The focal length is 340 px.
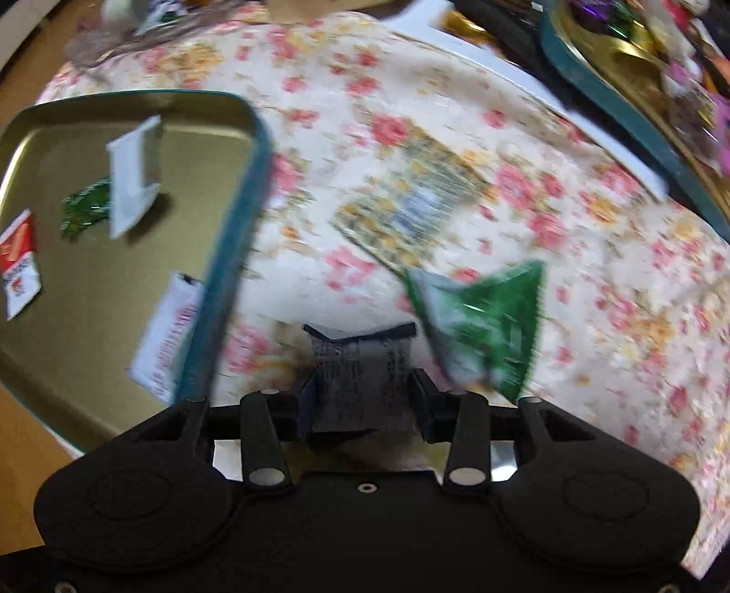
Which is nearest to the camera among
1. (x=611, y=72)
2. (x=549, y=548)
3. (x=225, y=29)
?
(x=549, y=548)

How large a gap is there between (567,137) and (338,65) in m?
0.145

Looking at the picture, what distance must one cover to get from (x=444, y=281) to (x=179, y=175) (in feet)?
0.522

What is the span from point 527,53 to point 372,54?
103 mm

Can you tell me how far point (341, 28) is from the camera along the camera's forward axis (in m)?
0.167

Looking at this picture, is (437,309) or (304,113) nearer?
(437,309)

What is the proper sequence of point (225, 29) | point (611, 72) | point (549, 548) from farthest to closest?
1. point (225, 29)
2. point (611, 72)
3. point (549, 548)

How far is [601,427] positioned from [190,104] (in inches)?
12.06

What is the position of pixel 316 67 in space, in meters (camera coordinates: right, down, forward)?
(-0.031, -0.136, 0.168)

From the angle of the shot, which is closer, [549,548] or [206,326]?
[549,548]

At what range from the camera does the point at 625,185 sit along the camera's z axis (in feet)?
0.558

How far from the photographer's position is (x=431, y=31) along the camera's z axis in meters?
0.170

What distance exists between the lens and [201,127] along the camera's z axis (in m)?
0.169

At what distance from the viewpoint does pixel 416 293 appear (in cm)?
16.1

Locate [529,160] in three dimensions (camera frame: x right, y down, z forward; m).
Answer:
(0.096, -0.082, 0.177)

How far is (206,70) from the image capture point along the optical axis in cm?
16.7

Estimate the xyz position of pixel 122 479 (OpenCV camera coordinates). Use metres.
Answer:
(-0.051, 0.038, 0.049)

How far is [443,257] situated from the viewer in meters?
0.168

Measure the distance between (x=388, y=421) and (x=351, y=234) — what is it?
0.090m

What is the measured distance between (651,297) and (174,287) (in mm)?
285

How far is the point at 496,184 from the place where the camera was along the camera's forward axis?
0.567 ft

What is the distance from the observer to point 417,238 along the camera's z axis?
15.4 centimetres
